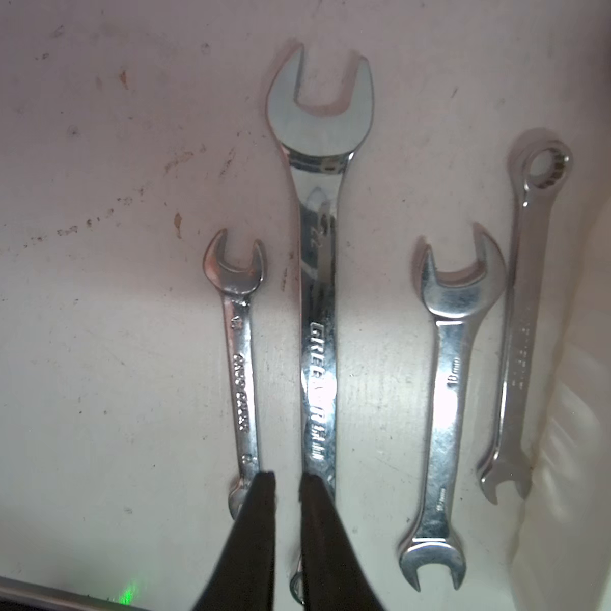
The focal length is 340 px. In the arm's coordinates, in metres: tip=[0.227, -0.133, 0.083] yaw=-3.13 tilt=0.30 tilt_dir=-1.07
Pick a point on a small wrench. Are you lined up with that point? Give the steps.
Small wrench: at (504, 465)
Where the gripper would land: (307, 377)
Error right in the image ~ 0.094 m
Error up in the image ~ -0.036 m
Image right, in the arm's axes = (cos(yaw), sin(yaw)) = (cos(-3.13), sin(-3.13)) = (-1.000, -0.012)
Image up, in the arm's axes = (-sin(yaw), cos(yaw)) = (0.012, -1.000)
Move = error right * image right + error up * image up = 0.094 * (-1.000, -0.012) + (-0.036) * (0.012, -1.000) = (-0.094, 0.035) m
New position = tip + move = (0.227, -0.133) + (-0.094, 0.035) = (0.133, -0.098) m
Distance to move = sqrt((-0.094)**2 + 0.035**2) = 0.100 m
Lined up (within 0.02 m)? 0.100 >= 0.02, so no
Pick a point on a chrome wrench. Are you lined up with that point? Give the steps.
Chrome wrench: at (321, 143)
Where the gripper would land: (307, 377)
Error right in the image ~ 0.005 m
Error up in the image ~ 0.101 m
Image right, in the arm's axes = (cos(yaw), sin(yaw)) = (cos(-3.13), sin(-3.13)) = (-1.000, -0.012)
Image up, in the arm's axes = (-sin(yaw), cos(yaw)) = (0.012, -1.000)
Move = error right * image right + error up * image up = 0.005 * (-1.000, -0.012) + 0.101 * (0.012, -1.000) = (-0.004, -0.101) m
New position = tip + move = (0.227, -0.133) + (-0.004, -0.101) = (0.223, -0.234) m
Distance to move = sqrt((-0.004)**2 + (-0.101)**2) = 0.101 m
Lined up (within 0.02 m)? 0.101 >= 0.02, so no
